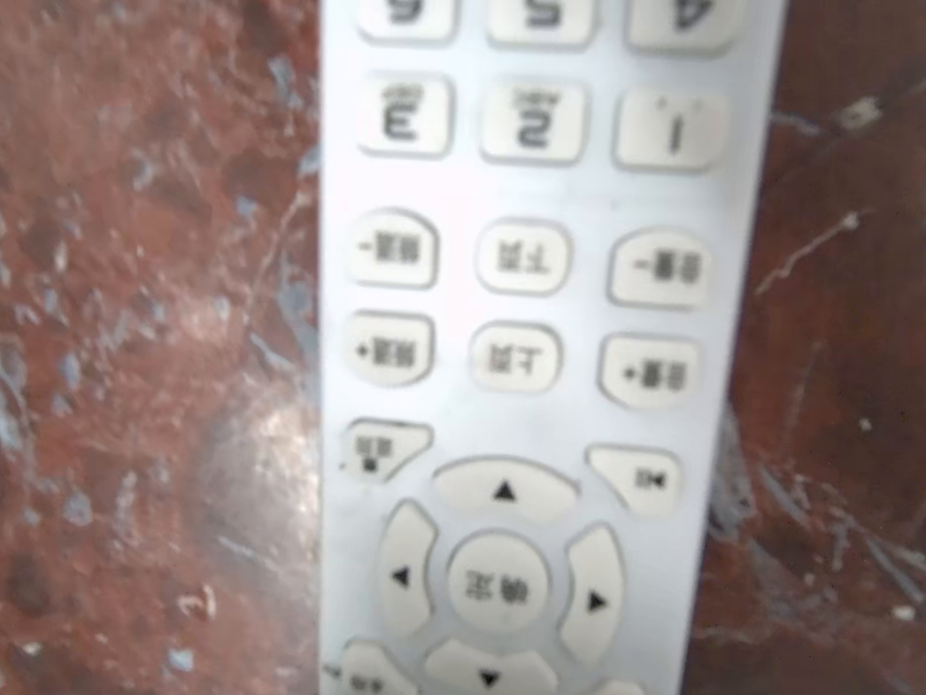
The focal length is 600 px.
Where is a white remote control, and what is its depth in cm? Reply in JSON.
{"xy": [559, 108], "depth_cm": 6.0}
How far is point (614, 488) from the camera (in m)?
0.068
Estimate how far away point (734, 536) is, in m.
0.091
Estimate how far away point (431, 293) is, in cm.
6.6
